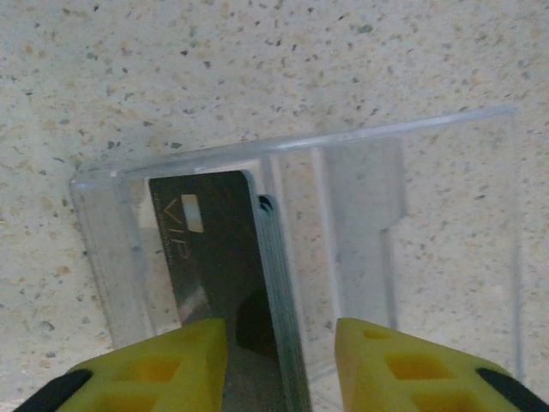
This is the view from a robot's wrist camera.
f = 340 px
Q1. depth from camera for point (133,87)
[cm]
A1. 11.3cm or so.

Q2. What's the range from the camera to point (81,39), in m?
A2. Its depth is about 0.106m.

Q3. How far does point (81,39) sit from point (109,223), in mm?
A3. 60mm

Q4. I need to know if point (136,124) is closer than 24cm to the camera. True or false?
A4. True

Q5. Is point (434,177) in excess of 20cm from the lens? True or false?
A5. False

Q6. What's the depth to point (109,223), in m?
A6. The depth is 0.115m.

